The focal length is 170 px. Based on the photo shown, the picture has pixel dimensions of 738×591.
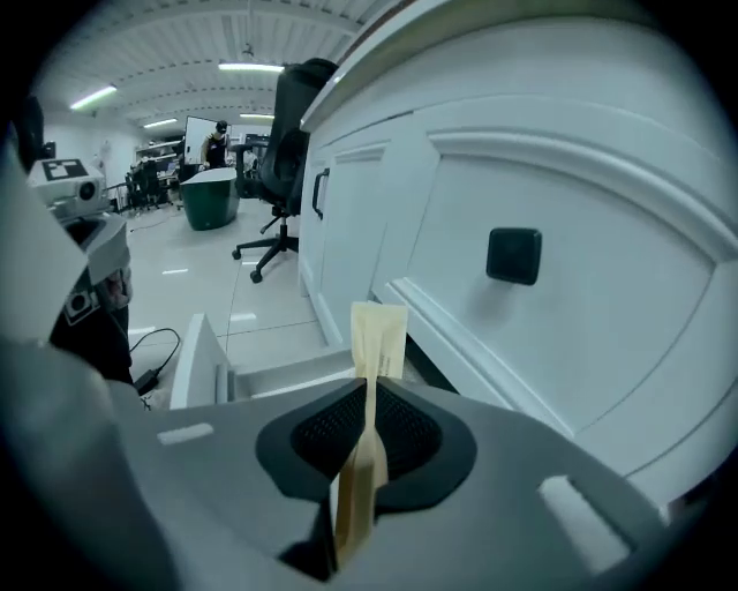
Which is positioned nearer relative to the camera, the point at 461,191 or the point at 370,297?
the point at 461,191

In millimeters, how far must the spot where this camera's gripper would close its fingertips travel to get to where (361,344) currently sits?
23

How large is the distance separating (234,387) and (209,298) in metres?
0.874

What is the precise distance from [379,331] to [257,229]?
6.568 ft

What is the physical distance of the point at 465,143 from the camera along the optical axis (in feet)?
0.290

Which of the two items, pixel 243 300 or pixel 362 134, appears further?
pixel 243 300

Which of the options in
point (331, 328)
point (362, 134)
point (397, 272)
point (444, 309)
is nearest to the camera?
point (444, 309)

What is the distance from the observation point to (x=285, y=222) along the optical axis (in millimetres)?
1063

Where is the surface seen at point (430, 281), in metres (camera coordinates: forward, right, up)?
(0.142, 0.051, 0.010)

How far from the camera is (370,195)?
20.8 centimetres

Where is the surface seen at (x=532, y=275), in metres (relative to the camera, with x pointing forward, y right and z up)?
(0.067, 0.080, 0.009)

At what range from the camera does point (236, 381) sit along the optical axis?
162mm

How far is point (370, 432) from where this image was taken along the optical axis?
0.326 feet

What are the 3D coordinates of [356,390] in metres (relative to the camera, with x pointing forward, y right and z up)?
(0.093, -0.008, -0.057)

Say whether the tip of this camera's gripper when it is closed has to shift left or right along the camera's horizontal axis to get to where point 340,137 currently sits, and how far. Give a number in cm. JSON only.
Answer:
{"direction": "left", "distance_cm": 5.2}

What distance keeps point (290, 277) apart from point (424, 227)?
1001 millimetres

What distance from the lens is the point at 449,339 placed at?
128mm

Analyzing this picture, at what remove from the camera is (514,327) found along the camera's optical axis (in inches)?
3.28

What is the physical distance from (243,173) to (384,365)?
1.139 m

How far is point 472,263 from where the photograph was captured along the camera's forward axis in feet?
0.344

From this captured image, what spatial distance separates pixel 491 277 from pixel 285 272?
1.115 meters

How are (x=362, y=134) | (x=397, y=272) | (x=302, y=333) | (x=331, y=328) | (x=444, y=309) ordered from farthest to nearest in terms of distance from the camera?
(x=302, y=333) → (x=331, y=328) → (x=362, y=134) → (x=397, y=272) → (x=444, y=309)

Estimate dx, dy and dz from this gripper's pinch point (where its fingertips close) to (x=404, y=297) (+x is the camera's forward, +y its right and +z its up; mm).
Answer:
(65, 41, 49)

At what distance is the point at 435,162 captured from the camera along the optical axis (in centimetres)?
11.4

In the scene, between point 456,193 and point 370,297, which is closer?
point 456,193

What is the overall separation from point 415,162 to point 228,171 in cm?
270.8

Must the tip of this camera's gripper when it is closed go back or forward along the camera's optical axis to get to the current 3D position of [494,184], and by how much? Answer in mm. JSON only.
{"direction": "back", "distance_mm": 25}
